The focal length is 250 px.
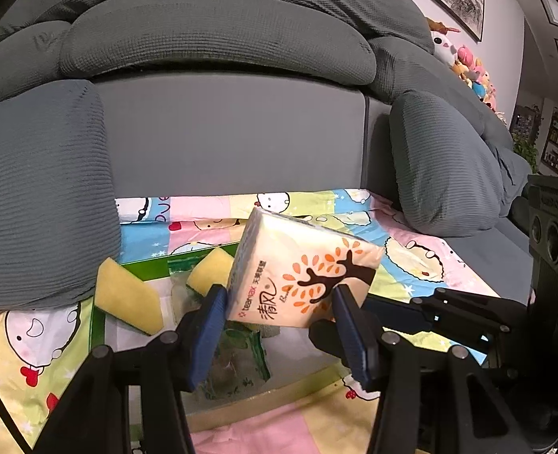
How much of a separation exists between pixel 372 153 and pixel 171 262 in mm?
566

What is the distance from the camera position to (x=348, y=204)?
1.918 feet

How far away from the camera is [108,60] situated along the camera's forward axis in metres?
0.283

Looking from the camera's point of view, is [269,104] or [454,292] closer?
[454,292]

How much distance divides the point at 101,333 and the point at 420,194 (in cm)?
61.2

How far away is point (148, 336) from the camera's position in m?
0.253

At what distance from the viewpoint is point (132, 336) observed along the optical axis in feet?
0.808

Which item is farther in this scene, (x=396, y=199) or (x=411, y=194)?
(x=396, y=199)

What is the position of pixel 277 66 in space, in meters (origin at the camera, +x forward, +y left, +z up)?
(0.427, 0.005, 0.331)

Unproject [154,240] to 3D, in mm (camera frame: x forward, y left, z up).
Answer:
(434, 243, -26)

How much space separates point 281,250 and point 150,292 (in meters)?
0.255

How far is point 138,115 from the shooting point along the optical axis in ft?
1.239

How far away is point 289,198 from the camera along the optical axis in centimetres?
52.7

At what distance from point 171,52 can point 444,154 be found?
0.594 metres

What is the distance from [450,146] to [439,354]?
0.545m

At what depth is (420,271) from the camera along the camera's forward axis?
0.414 m

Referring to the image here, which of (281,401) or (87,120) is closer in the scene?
(281,401)

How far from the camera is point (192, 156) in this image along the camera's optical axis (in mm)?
448

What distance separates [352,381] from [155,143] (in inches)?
19.70

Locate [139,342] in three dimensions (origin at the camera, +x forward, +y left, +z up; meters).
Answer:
(0.243, 0.173, -0.142)

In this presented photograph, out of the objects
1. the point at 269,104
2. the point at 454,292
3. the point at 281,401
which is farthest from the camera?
the point at 269,104

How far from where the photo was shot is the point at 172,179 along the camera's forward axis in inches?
17.69

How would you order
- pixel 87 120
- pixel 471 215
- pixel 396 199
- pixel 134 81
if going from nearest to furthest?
pixel 87 120 → pixel 134 81 → pixel 471 215 → pixel 396 199
